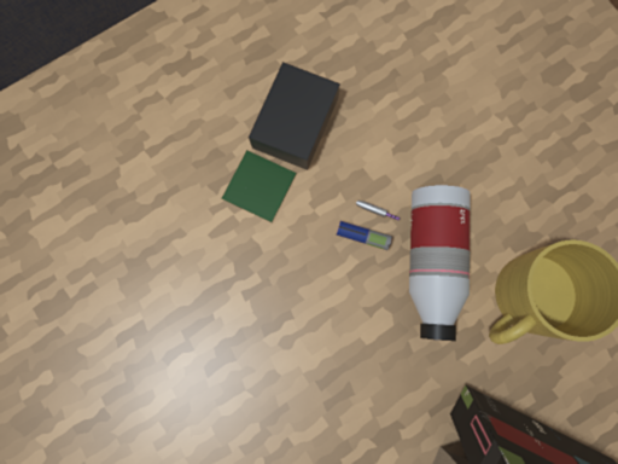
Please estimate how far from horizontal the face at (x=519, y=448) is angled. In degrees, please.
75
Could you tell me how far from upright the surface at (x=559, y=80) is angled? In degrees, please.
90
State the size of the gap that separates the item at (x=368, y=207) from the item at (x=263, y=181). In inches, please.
2.5
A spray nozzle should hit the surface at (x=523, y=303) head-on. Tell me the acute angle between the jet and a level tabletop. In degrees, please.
1
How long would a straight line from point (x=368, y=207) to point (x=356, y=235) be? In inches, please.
1.2
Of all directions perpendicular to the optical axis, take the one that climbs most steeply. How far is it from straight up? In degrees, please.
80
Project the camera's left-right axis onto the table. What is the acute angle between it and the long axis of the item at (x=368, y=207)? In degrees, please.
22
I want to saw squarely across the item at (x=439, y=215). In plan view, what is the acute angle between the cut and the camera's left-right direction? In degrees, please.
5
